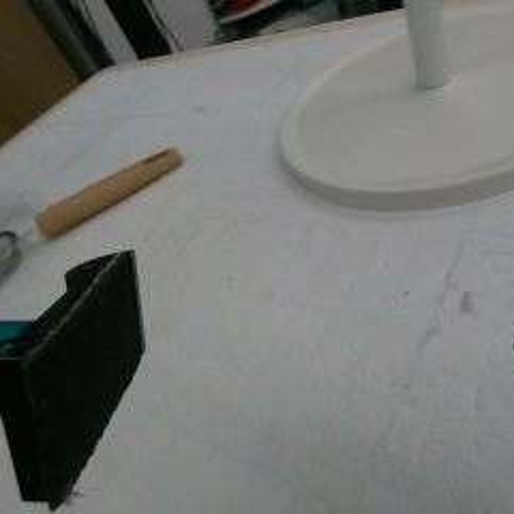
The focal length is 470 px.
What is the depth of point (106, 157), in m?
0.44
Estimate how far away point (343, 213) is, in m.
0.25
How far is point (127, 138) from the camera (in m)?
0.46
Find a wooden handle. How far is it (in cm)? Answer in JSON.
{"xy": [80, 206], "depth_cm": 34.8}
